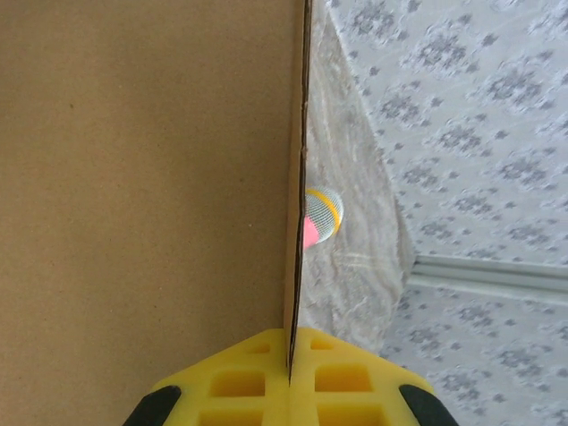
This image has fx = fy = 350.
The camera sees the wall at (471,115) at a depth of 16.6 in.
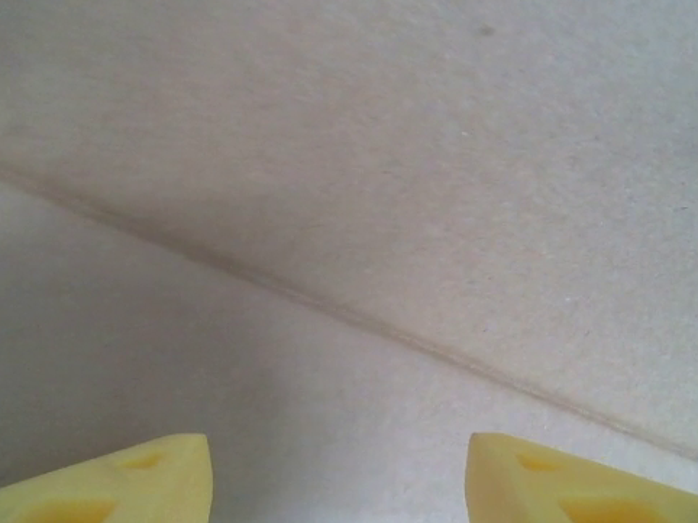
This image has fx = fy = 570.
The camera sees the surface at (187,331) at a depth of 4.5 in.
